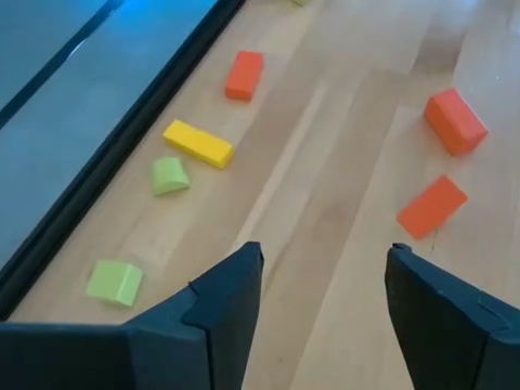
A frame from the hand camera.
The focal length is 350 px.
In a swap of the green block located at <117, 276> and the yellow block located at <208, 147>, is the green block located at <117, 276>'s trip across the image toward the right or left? right
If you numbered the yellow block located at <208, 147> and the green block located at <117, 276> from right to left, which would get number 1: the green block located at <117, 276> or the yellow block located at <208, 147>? the yellow block
